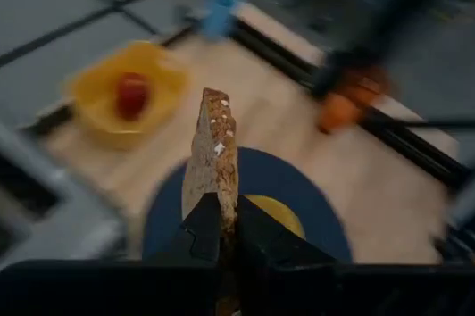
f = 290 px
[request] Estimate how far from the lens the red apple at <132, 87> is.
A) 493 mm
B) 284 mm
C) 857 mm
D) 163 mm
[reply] A) 493 mm
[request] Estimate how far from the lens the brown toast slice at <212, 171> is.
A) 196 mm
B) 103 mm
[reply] B) 103 mm
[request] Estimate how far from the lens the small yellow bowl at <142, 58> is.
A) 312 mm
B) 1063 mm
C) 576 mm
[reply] C) 576 mm
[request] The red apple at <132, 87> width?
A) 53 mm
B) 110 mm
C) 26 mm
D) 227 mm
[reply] A) 53 mm
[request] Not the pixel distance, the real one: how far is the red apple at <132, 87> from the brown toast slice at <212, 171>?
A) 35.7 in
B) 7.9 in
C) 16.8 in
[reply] C) 16.8 in
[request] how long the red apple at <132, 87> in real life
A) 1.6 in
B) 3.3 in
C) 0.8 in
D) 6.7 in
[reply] B) 3.3 in
